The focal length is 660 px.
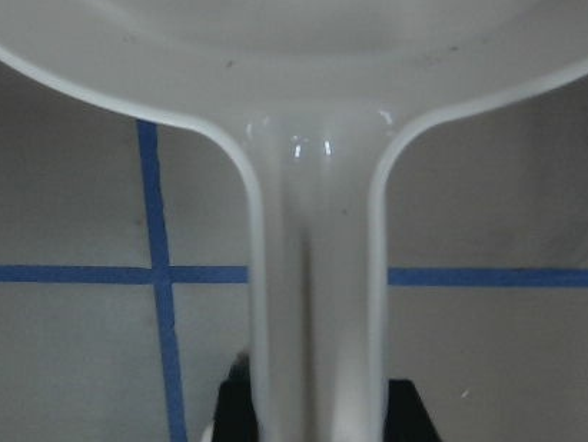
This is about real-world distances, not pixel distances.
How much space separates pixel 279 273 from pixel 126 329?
22.4cm

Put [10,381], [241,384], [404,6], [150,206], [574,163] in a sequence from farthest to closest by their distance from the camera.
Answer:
1. [10,381]
2. [150,206]
3. [574,163]
4. [404,6]
5. [241,384]

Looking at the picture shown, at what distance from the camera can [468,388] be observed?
1.163 feet

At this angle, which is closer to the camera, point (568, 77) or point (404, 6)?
point (568, 77)

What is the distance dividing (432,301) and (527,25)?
176 millimetres

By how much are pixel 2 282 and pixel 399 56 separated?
0.26 metres

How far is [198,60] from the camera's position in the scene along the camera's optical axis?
205 millimetres

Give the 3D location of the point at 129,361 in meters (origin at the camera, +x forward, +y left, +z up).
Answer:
(0.368, 0.091, -0.077)

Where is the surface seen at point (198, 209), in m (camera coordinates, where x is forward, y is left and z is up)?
(0.334, 0.048, 0.006)

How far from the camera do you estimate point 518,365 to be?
34.7 centimetres

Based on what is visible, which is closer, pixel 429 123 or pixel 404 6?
pixel 429 123

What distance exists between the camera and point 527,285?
0.33 metres

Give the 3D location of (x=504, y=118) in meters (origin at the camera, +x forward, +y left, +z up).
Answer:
(0.305, -0.096, 0.047)

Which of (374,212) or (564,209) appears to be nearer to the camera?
(374,212)

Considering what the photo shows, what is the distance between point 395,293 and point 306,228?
186 mm

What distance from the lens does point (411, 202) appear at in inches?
12.71

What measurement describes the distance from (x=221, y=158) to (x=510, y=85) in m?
0.18

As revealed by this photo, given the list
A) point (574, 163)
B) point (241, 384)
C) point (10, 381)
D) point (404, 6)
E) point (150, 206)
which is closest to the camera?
point (241, 384)

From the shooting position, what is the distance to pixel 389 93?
184 mm

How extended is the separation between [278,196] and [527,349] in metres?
0.23

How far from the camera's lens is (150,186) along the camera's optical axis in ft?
1.09

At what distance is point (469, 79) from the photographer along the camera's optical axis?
181 millimetres

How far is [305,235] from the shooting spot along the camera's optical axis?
0.534ft
